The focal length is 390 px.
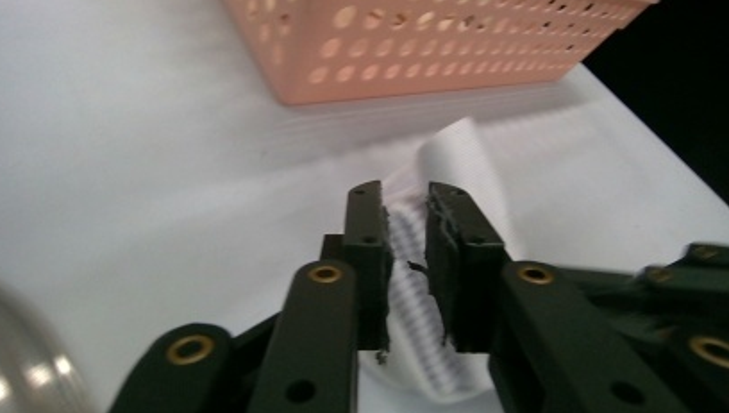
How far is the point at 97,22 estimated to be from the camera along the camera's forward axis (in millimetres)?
172

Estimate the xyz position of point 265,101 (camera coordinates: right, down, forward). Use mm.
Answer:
(-48, -51, 187)

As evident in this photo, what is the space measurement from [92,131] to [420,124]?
0.523 feet

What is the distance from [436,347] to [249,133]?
11.9cm

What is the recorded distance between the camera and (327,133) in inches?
7.59

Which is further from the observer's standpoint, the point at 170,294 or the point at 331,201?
the point at 331,201

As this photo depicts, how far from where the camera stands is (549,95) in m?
0.317

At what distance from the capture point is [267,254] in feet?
0.481

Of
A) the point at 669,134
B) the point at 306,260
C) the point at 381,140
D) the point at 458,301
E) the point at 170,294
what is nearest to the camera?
the point at 458,301

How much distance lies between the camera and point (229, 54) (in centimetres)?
19.5

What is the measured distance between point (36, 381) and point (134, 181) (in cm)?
6.8

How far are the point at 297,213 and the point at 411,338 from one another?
0.227 ft

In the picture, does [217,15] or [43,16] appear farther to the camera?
[217,15]

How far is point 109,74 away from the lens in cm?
16.1

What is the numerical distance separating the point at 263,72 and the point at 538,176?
0.178 meters

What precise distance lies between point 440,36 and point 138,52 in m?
0.141

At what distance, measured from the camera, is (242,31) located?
0.651 feet

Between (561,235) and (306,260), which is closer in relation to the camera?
(306,260)

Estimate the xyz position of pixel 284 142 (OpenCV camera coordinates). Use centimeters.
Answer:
(-3.6, -3.0, 17.9)

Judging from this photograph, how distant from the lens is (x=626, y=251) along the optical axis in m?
0.243

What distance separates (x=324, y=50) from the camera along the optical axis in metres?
0.168

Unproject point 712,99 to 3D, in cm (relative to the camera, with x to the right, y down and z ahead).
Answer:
(35.8, -11.0, 39.5)

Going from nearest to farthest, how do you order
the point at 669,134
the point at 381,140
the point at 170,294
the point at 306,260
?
1. the point at 170,294
2. the point at 306,260
3. the point at 381,140
4. the point at 669,134
